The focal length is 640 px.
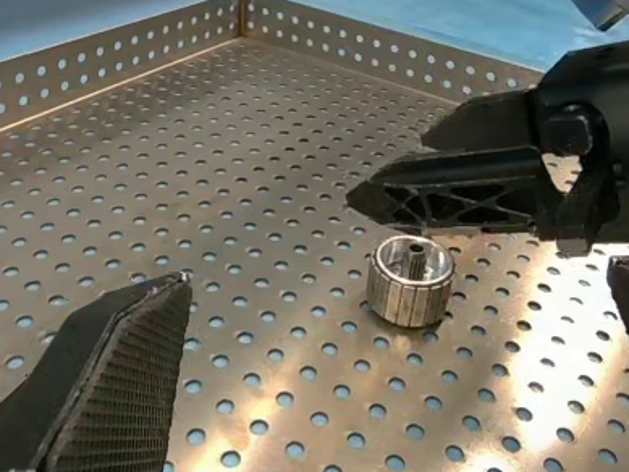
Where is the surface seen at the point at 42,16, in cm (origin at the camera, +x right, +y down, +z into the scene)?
(-22.1, -17.9, 51.3)

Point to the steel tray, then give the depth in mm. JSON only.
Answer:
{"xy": [63, 227], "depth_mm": 303}

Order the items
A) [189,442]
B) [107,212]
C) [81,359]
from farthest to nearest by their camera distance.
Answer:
1. [107,212]
2. [189,442]
3. [81,359]

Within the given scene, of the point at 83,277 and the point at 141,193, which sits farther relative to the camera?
the point at 141,193

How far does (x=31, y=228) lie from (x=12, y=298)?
0.157ft

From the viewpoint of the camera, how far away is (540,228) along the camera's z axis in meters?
0.199

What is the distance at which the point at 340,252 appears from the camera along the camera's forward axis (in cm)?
30.1

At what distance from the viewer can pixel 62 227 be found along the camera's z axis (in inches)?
11.94

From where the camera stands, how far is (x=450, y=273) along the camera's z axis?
0.842ft

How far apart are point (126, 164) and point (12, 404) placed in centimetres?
29.6

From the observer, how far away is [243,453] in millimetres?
213

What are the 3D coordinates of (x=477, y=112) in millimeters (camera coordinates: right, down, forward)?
(65, -49, 248)

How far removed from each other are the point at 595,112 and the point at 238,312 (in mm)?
156

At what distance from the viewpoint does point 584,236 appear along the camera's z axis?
17.6cm

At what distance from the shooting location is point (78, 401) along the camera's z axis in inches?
2.69

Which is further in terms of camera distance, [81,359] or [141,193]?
[141,193]

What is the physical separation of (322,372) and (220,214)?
111 mm

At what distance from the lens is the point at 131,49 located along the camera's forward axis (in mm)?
430
